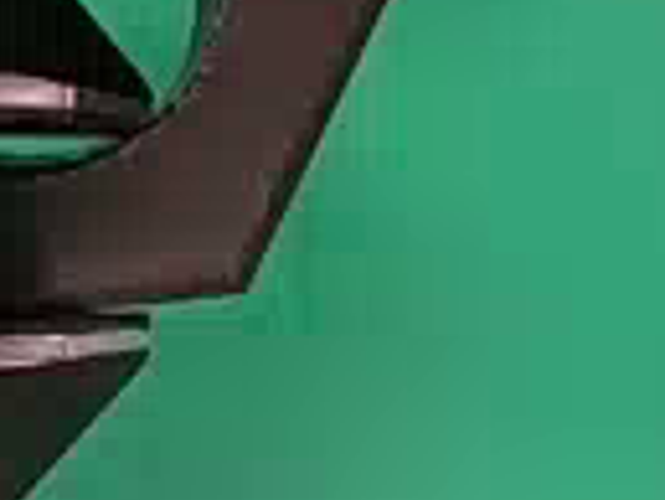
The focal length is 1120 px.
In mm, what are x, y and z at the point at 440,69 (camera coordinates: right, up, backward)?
(35, 57, -355)

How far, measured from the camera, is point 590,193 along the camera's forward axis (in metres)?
0.36

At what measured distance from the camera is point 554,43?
1.179 feet

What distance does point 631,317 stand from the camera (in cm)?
37.0

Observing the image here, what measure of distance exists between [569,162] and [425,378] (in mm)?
85

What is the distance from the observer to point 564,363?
36.7cm

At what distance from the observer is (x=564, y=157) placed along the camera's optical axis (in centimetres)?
36.3

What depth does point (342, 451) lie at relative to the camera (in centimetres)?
35.8

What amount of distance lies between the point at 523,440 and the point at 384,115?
116mm

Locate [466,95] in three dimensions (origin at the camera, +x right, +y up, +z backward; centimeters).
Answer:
(4.3, 5.0, -35.6)

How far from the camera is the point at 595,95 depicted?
36.3 centimetres

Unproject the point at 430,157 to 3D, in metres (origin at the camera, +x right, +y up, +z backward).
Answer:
(0.032, 0.029, -0.356)

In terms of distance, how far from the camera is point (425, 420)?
361 mm

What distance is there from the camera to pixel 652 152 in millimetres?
367
